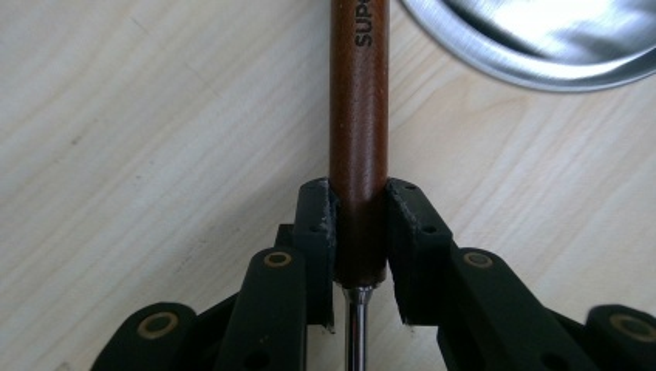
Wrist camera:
how far past the brown wooden handle @ 356,116 is the spot at 218,132, depth-wise
(a) 3 centimetres
(b) 2 centimetres
(c) 5 centimetres
-> a
Which sits in front relative to the camera, the spot at 205,294 or the spot at 372,192?
(a) the spot at 205,294
(b) the spot at 372,192
-> b
Less than 7 centimetres between the lens and the spot at 584,274?
(a) No
(b) Yes
-> a
How much distance separates the camera from the spot at 426,184?
(a) 6 centimetres
(b) 12 centimetres
-> b
Need depth of the spot at 102,237 from the camera.
(a) 25 centimetres
(b) 12 centimetres
(c) 6 centimetres
-> b
Please tell me the depth of the spot at 220,226 as seen from the camera.
(a) 8 centimetres
(b) 12 centimetres
(c) 4 centimetres
(d) 5 centimetres
-> b
